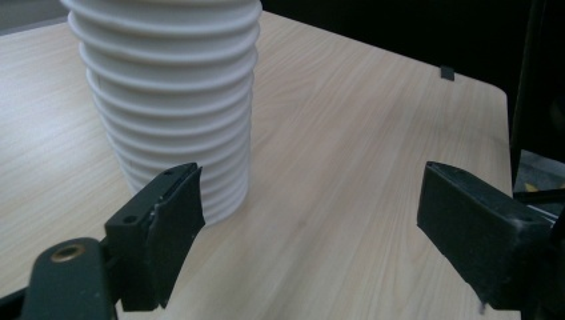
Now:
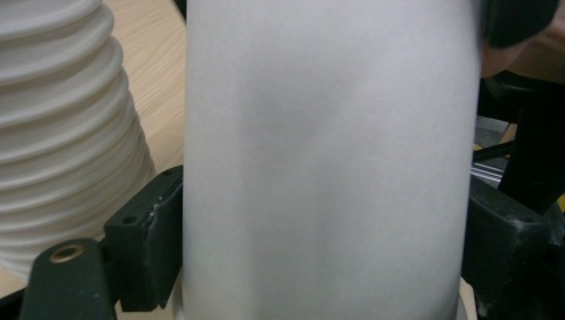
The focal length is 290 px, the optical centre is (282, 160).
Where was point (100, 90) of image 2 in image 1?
[244, 76]
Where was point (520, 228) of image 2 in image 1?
on the gripper
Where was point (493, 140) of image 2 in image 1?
[553, 185]
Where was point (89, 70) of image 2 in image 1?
[244, 60]
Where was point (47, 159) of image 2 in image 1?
[203, 121]
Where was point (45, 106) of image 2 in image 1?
[217, 82]
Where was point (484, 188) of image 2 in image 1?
on the gripper
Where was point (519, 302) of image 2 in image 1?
on the gripper
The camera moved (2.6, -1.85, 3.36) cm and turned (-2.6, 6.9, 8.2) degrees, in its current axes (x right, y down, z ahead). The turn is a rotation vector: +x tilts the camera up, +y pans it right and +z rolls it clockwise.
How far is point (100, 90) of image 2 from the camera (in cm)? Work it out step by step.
Match in image 1: (244, 76)
Lens distortion: small
With the camera's turn undone = (244, 76) rotated by (2.6, -6.9, -8.2) degrees = (194, 68)
Shift in x = 194 − 100 = 94 px
Pixels from centre = 194 − 282 = -88 px
Depth = (focal length × move right − pixels from centre × move ahead) ÷ shift = (290 × 2.6 − (-88) × 3.36) ÷ 94 = (754 − (-295.68)) ÷ 94 = 1049.68 ÷ 94 = 11.2 cm
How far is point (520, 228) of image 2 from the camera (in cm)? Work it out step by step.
Match in image 1: it moves with the camera, so can't triangulate
Estimated depth ≈ 5.5 cm
